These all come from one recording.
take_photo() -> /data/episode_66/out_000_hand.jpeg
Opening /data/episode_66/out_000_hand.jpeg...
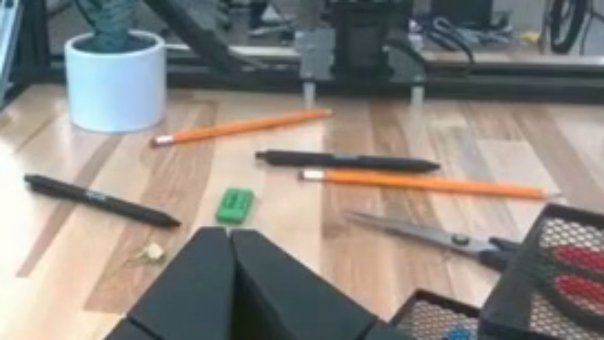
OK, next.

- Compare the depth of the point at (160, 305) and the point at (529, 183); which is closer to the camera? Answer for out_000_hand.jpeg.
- the point at (160, 305)
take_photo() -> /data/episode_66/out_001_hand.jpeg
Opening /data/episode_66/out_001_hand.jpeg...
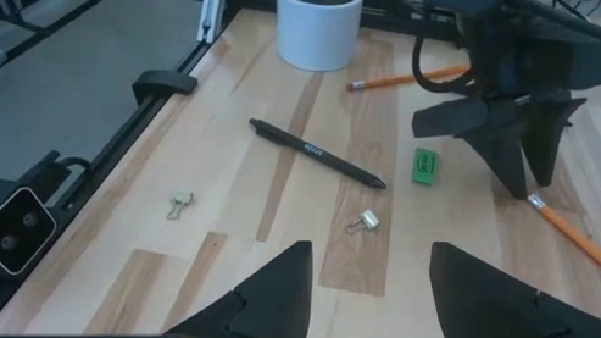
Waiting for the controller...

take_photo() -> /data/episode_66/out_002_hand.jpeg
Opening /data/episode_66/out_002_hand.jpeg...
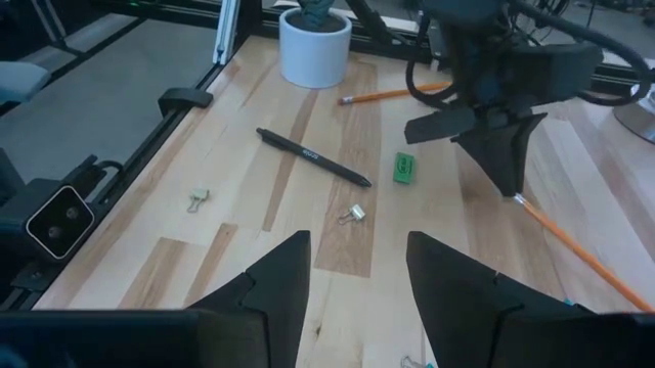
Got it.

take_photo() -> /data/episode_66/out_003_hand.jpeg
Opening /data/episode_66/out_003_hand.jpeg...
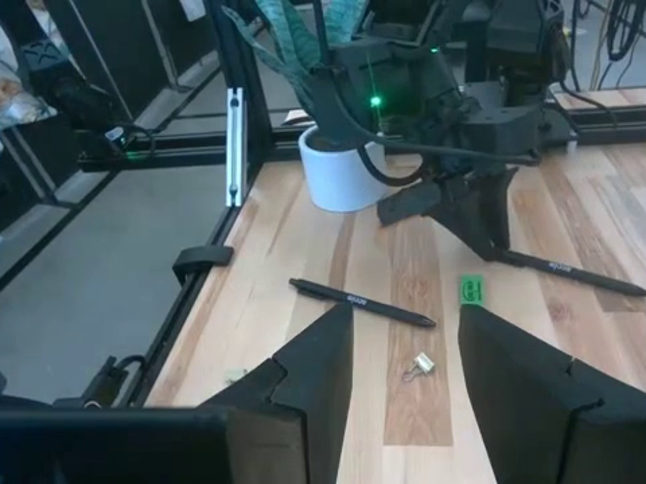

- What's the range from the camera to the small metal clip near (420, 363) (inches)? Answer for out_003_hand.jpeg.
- 13.0 in
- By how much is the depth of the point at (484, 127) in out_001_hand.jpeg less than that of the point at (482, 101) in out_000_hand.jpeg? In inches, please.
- 19.3 in
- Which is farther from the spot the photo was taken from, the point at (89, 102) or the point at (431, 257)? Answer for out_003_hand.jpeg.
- the point at (89, 102)
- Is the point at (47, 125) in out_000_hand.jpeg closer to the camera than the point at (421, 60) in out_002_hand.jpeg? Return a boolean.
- false
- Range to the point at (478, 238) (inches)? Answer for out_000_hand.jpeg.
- 20.2 in
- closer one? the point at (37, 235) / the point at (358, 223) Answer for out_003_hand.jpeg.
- the point at (358, 223)
